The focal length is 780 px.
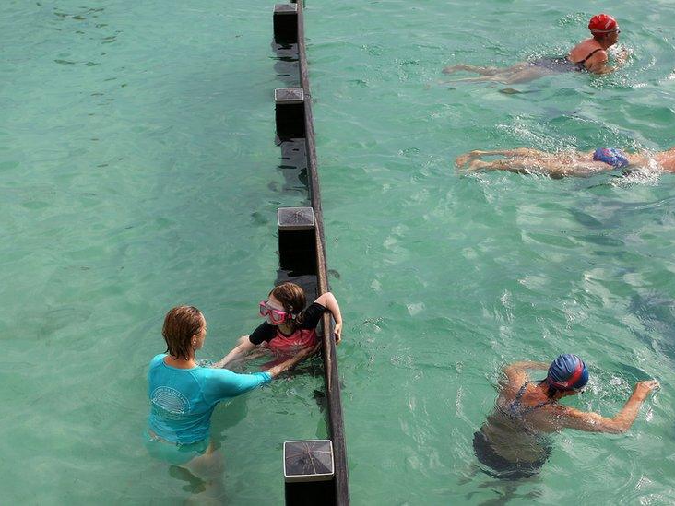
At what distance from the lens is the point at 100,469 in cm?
537

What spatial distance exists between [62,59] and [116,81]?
1.32 meters

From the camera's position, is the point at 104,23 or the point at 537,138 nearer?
the point at 537,138

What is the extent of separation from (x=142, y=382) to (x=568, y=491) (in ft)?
10.5

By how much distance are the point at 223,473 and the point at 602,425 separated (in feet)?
8.39

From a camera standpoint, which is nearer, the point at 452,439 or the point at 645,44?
the point at 452,439

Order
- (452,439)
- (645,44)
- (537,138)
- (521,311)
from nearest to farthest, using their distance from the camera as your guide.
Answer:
(452,439) < (521,311) < (537,138) < (645,44)

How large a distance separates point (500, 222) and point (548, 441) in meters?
3.16

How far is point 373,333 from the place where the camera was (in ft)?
21.3

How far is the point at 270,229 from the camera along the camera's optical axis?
7.95 m

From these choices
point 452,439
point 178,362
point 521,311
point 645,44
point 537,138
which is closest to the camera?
point 178,362

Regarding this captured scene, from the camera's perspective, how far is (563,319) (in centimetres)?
659

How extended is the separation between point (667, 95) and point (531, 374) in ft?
20.3

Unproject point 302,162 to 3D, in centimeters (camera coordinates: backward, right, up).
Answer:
(-876, -39, 101)

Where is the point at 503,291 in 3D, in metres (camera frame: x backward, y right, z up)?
(-6.98, 1.48, -0.34)

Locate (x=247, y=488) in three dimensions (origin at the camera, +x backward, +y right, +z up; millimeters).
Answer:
(-5214, -600, -1575)

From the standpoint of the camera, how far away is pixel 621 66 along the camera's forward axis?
11410 millimetres

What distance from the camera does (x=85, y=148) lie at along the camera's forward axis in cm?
958

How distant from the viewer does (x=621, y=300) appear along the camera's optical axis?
6.84m

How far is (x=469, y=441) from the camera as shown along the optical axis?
5539mm

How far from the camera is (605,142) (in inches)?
372

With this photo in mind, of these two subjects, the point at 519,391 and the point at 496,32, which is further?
the point at 496,32

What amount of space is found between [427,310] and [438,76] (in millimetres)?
5377
